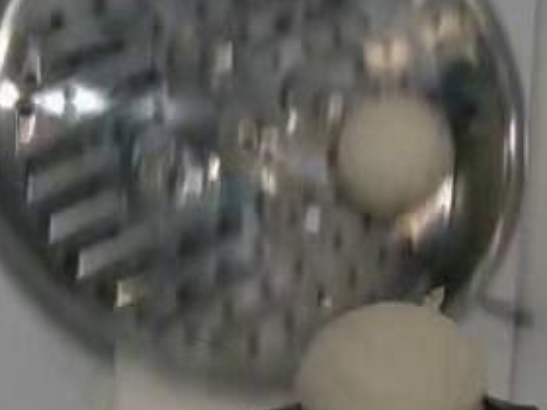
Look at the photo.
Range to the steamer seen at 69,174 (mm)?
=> 358 millimeters
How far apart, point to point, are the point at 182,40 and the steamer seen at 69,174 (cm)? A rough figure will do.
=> 10 centimeters
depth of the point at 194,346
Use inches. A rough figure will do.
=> 14 inches
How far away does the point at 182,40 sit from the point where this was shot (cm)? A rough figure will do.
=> 40 centimeters
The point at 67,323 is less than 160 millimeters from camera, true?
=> Nope
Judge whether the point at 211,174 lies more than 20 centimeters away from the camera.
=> Yep
